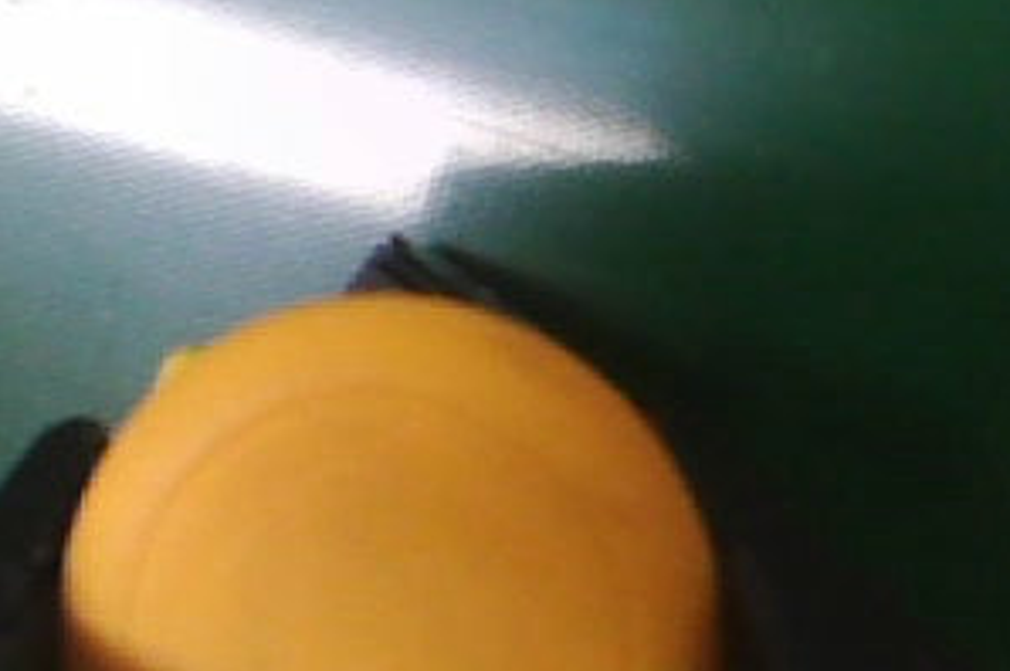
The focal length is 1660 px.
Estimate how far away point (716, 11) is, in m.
0.168
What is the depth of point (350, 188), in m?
0.171
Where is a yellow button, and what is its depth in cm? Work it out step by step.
Location: (394, 567)
Edges: (69, 618), (713, 618)
Size in the image = 713 - 69 = 644 px
Real size ≈ 3.3 cm
Distance = focal length * real size / size in the image = 1660 * 3.3 / 644 = 8.5 cm
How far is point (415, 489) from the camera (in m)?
0.082
